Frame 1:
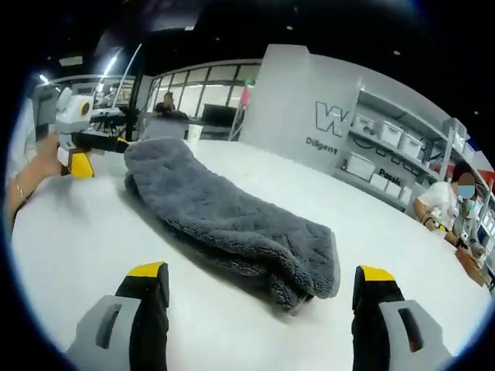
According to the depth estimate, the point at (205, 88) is 3.61 metres from the camera.
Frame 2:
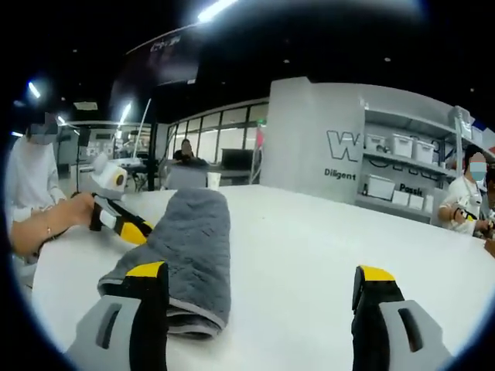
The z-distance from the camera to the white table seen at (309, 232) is 0.41 metres.
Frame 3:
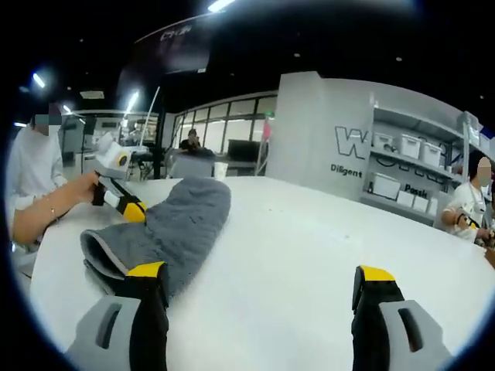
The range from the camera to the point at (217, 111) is 4.49 metres.
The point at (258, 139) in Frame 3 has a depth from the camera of 3.76 metres.
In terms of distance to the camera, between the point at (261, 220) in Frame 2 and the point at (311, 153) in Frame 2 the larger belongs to the point at (311, 153) in Frame 2.
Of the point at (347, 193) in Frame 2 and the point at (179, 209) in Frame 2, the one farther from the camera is the point at (347, 193) in Frame 2.
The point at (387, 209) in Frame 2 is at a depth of 1.72 metres.
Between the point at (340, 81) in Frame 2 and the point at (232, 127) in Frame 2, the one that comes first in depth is the point at (340, 81) in Frame 2.
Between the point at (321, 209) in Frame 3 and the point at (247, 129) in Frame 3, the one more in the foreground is the point at (321, 209) in Frame 3.
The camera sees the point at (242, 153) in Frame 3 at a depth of 3.73 metres.
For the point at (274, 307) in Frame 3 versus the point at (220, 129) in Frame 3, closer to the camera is the point at (274, 307) in Frame 3.
